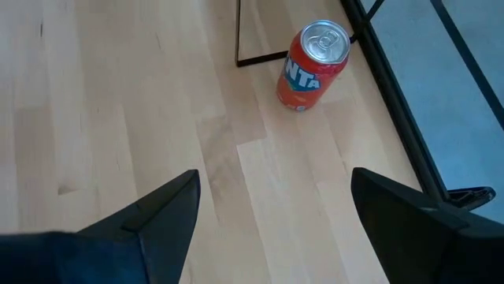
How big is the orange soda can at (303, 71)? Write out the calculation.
Physical span ≈ 12.3 cm
Edge pixels: (280, 101), (340, 26)
Span in pixels = √((340 - 280)² + (101 - 26)²) = 96 px
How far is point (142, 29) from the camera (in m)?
0.396
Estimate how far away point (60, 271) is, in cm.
3.9
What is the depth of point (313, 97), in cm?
33.3
